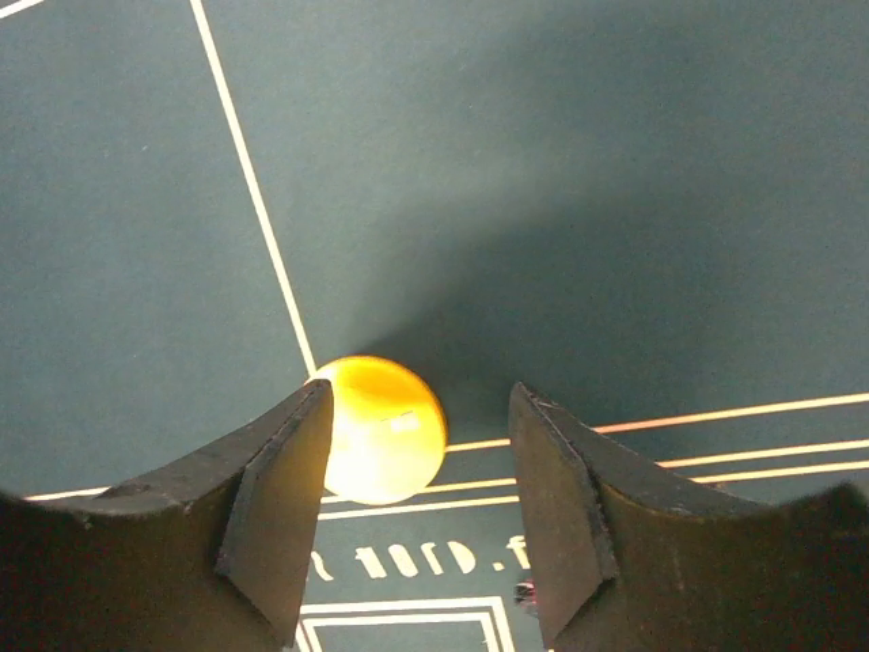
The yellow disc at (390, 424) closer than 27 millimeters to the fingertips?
Yes.
